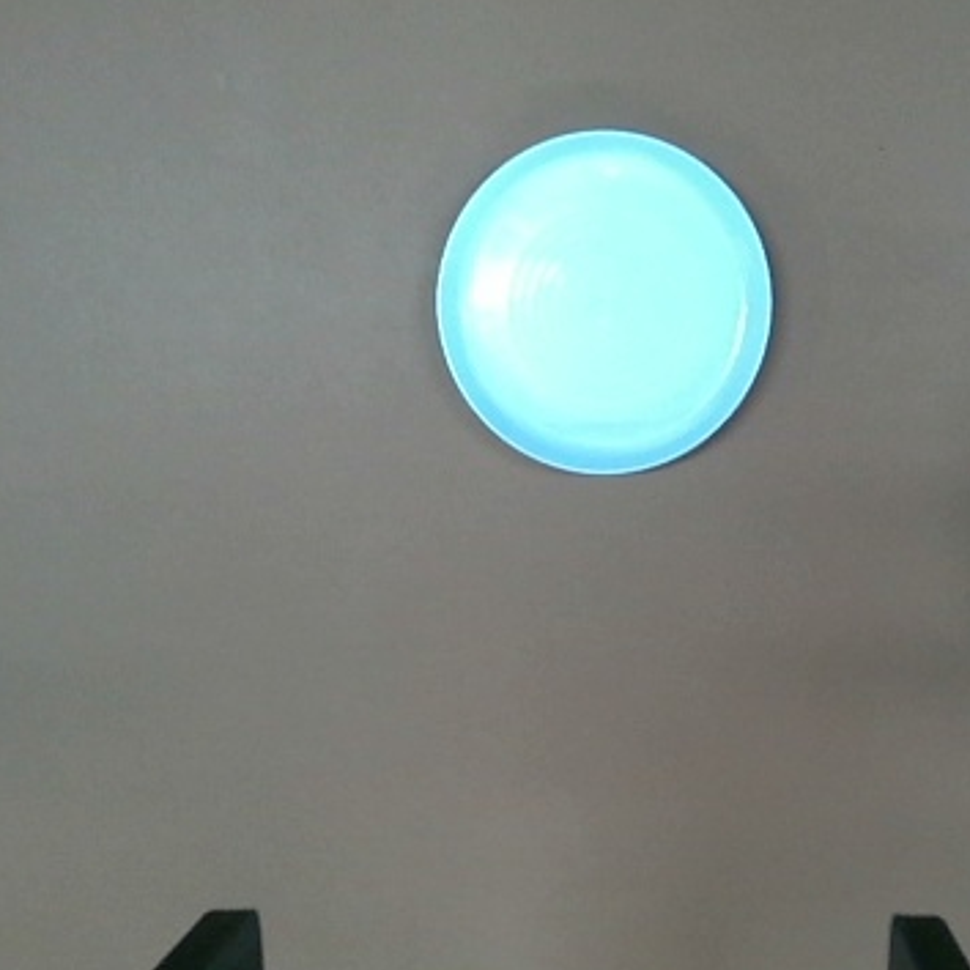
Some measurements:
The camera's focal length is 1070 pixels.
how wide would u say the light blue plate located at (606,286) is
18.4 cm
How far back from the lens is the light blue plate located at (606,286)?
59.5 cm
